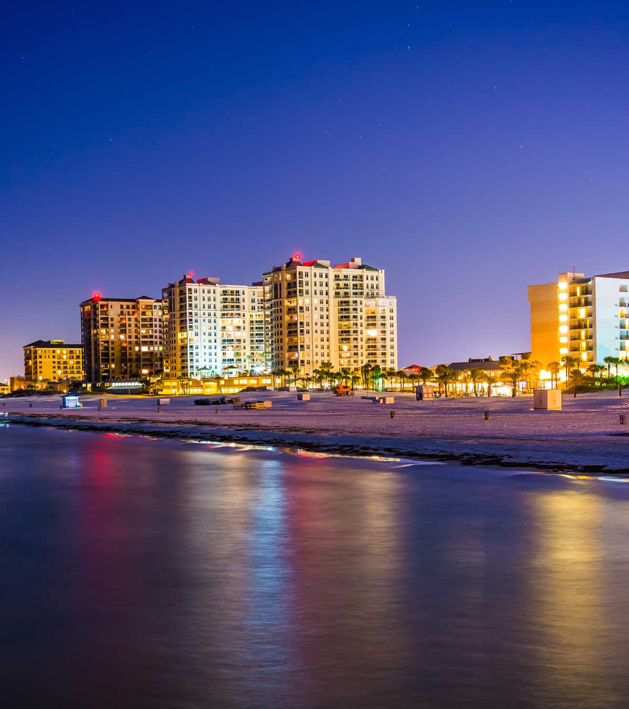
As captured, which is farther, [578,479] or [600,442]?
[600,442]

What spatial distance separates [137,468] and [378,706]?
957 inches

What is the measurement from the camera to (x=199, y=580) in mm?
11258

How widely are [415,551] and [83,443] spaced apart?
115ft

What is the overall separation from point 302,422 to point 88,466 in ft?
94.9

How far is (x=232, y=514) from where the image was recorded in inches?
704

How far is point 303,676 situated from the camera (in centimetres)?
704

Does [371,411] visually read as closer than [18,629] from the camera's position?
No

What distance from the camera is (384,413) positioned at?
7269 cm

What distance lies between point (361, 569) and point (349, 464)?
1696 cm

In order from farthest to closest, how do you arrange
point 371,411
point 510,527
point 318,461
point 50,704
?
point 371,411, point 318,461, point 510,527, point 50,704

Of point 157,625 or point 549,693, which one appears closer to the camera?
point 549,693

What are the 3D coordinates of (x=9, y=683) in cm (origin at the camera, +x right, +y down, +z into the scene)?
(-278, 299, 698)

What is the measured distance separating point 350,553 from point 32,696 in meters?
7.08

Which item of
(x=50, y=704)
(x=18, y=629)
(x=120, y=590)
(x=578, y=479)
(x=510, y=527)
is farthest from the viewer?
(x=578, y=479)

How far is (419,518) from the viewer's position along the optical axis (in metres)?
16.6

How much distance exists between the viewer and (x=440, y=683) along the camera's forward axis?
6852 millimetres

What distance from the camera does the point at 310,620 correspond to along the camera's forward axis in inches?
352

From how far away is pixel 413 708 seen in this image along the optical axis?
20.6ft

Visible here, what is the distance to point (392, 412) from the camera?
61.5m

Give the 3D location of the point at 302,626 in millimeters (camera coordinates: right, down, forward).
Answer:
(-133, 3074, 8672)

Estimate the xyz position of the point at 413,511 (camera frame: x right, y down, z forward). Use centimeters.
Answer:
(226, 358, 1752)

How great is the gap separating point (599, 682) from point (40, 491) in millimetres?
19458
